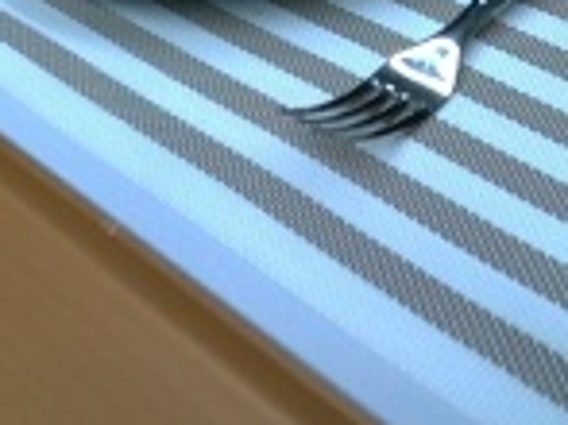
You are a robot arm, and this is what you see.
**Depth reading at the spot at pixel <311, 372>? I need it in cm. Roughly is fine. Just the number.**
18

**Could you tell me how far apart the spot at pixel <345, 28> and the spot at pixel <168, 276> really are? I need it in cm. Roughly is fine. Just the number.**
11

**Give me the range from the camera to the spot at pixel <550, 187>. I need it in cm. Roughly is fine. Just the number.**
22

**Quick sanity check: the spot at pixel <168, 276> more than 40cm out from the camera?**
nope

**Depth reading at the spot at pixel <334, 36>? I need it in cm. Roughly is fine. Just the number.**
27

